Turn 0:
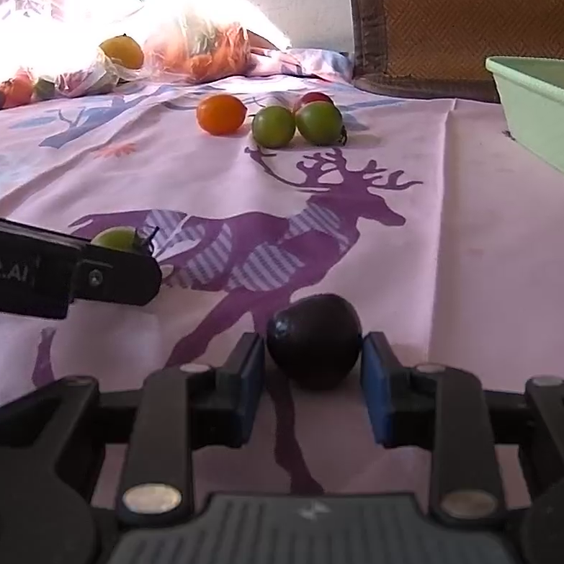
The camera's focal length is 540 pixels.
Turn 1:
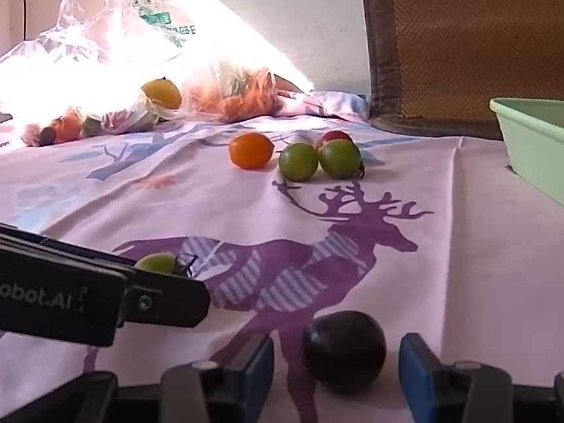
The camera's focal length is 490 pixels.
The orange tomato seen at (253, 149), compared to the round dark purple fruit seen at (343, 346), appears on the left side in the image.
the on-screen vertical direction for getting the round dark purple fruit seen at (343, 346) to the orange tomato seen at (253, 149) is up
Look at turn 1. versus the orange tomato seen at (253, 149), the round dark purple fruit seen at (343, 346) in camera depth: closer
